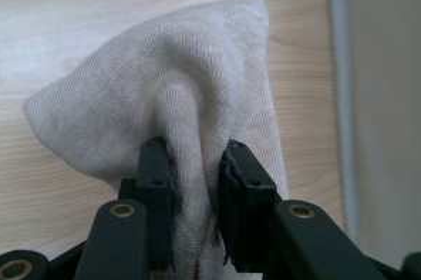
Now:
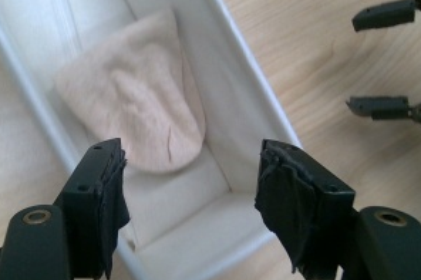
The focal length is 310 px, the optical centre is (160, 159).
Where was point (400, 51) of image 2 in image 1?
out of view
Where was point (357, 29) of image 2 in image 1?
out of view
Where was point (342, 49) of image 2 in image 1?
out of view
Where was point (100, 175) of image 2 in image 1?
on the gripper
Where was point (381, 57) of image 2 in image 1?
out of view
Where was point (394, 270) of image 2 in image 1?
on the gripper
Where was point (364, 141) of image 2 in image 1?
out of view
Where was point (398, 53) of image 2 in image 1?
out of view
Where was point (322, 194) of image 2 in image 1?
on the gripper
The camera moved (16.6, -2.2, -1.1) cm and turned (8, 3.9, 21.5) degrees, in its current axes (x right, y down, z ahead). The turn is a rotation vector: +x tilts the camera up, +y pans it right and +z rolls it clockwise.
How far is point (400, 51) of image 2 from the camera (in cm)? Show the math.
Match in image 1: out of view, so can't triangulate
Depth ≈ 32.7 cm
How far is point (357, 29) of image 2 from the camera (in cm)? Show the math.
Match in image 1: out of view, so can't triangulate
Depth ≈ 26.5 cm
